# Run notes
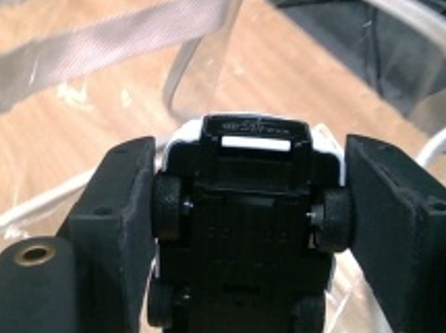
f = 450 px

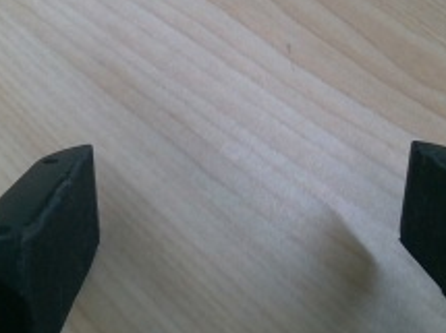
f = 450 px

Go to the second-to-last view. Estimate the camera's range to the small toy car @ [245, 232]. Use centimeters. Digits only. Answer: 9
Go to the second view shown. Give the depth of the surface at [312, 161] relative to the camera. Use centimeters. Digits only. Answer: 12
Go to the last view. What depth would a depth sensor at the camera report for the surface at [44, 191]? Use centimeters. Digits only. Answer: 7
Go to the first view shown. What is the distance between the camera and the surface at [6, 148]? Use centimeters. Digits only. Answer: 34
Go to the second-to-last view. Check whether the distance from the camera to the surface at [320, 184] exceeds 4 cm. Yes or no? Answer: Yes.
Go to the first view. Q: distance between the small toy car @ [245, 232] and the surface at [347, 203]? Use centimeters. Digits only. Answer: 2
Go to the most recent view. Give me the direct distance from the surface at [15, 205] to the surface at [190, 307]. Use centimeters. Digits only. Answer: 5
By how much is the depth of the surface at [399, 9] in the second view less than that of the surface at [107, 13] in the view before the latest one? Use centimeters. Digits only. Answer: 30
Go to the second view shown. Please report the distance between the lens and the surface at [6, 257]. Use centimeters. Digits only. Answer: 6
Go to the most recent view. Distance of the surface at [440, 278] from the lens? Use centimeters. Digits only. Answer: 8
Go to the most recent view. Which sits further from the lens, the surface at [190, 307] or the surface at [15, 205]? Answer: surface at [190, 307]
